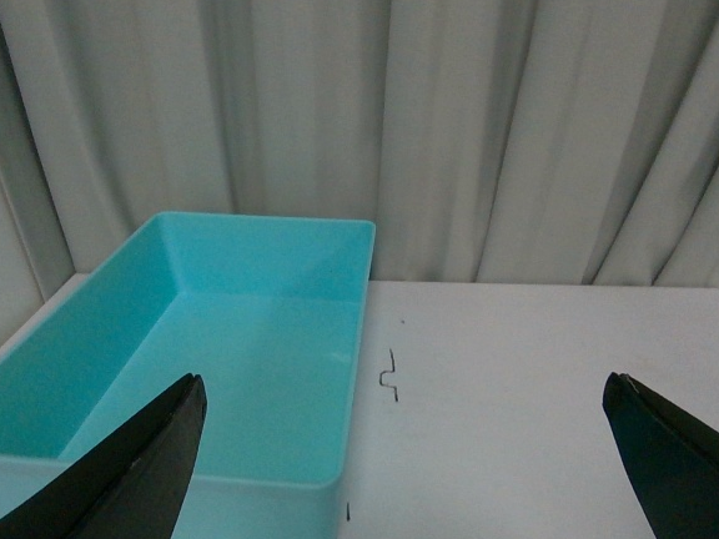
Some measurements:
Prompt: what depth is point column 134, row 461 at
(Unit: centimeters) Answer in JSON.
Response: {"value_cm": 7.3}

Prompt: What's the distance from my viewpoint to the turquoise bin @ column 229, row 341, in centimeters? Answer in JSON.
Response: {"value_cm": 50.3}

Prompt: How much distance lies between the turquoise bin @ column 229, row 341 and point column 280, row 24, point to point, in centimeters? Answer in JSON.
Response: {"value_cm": 30.0}

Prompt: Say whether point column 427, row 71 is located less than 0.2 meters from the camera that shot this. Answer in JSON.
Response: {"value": false}

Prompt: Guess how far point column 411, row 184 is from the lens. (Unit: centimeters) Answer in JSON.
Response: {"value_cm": 50.2}

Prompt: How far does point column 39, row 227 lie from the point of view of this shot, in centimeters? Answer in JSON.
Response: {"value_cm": 54.0}

